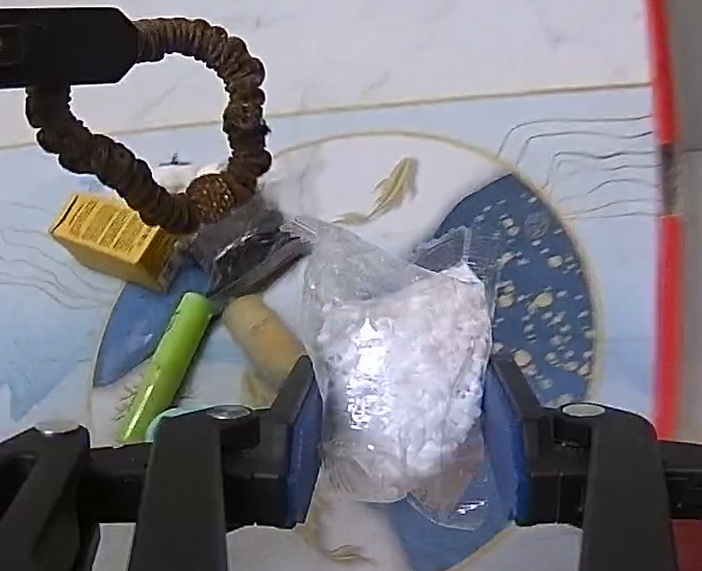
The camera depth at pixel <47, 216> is 47 cm.
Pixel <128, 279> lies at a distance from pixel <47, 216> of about 10 cm.
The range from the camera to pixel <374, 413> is 14 cm.
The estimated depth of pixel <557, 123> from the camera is 38 cm.
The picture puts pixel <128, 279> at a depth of 41 cm.
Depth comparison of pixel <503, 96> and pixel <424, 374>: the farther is pixel <503, 96>.
